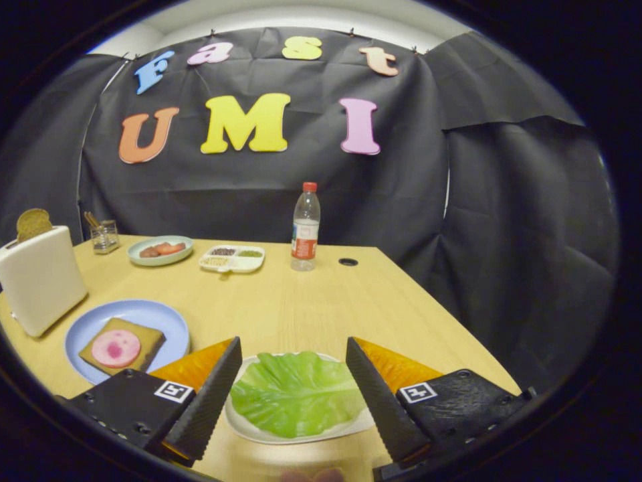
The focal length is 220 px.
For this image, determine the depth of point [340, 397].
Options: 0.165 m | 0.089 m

0.165 m

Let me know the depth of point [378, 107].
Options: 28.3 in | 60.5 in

28.3 in

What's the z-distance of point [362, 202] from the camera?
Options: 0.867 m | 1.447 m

0.867 m

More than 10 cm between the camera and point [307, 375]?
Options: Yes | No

Yes

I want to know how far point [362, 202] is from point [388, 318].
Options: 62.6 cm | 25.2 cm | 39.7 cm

62.6 cm

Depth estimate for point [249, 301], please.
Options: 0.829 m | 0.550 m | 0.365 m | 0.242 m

0.365 m

